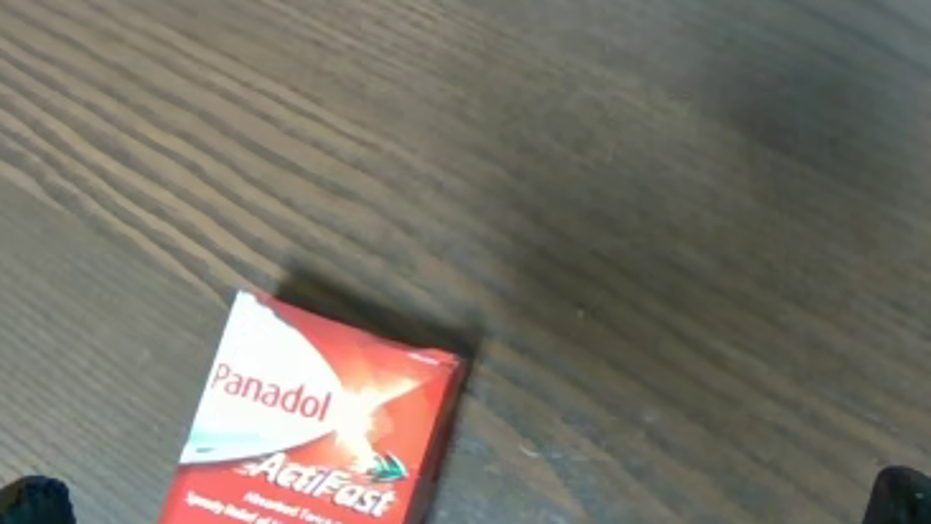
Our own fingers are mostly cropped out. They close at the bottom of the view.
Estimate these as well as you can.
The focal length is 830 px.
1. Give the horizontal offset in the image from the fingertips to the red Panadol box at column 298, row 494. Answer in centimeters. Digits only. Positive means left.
4.1
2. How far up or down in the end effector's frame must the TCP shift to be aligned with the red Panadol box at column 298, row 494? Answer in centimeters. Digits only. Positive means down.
9.5
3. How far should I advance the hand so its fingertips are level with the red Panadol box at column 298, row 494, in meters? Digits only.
0.101
